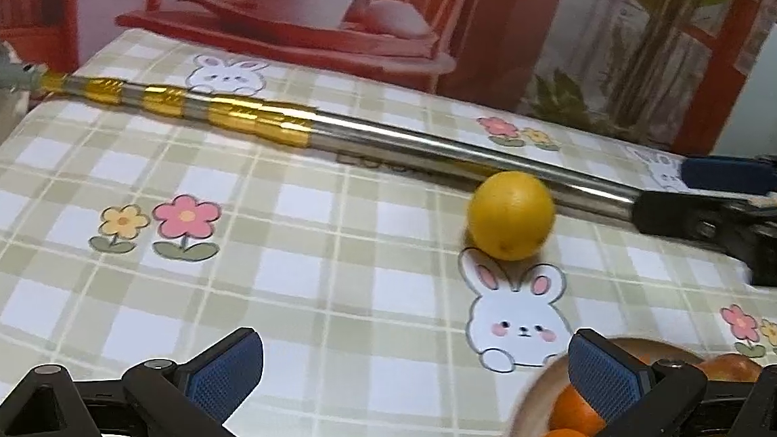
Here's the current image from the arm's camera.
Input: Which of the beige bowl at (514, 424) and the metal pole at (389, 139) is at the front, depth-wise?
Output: The beige bowl.
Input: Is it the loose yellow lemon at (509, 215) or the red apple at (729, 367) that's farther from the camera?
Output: The loose yellow lemon.
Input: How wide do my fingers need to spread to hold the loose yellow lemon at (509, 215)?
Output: 0.052 metres.
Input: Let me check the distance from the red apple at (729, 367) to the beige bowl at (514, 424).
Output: 0.118 metres.
